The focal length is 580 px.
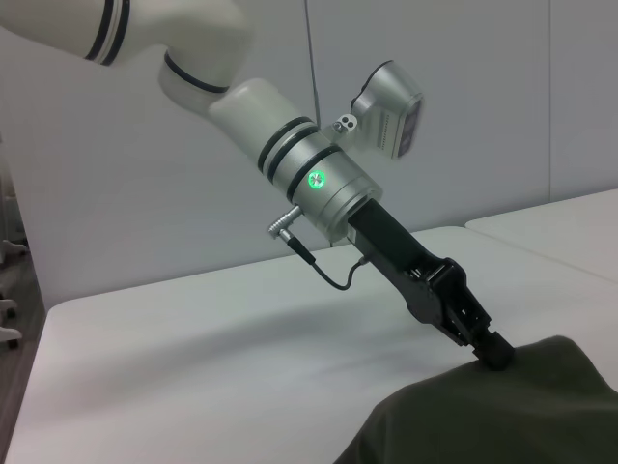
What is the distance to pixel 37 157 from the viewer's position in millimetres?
721

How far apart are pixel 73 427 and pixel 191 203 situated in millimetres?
379

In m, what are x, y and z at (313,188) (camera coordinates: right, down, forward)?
(-0.001, -0.036, 0.464)

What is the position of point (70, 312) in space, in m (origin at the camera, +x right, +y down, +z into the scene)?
(-0.297, 0.096, 0.720)

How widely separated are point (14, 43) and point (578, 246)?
724 millimetres

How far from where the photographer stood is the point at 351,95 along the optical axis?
0.830m

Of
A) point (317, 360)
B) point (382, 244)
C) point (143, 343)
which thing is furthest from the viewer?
point (143, 343)

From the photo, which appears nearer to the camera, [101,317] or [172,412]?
[172,412]

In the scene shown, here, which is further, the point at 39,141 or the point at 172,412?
the point at 39,141

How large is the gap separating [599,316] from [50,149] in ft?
2.097

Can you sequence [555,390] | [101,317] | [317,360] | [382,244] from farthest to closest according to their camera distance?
[101,317] → [317,360] → [382,244] → [555,390]

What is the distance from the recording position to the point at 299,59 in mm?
796

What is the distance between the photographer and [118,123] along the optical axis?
2.426ft

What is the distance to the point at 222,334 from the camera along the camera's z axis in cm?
60.9

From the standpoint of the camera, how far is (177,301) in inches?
28.29

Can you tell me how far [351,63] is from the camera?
2.688 ft

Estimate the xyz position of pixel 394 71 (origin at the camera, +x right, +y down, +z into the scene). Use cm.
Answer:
(7.0, -14.2, 51.4)

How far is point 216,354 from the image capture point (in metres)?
0.568

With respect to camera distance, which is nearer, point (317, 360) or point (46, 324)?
point (317, 360)

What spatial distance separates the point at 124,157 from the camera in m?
0.752

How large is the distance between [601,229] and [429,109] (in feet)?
0.954

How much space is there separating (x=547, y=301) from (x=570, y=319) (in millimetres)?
51

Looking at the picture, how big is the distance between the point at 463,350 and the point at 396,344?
60 millimetres
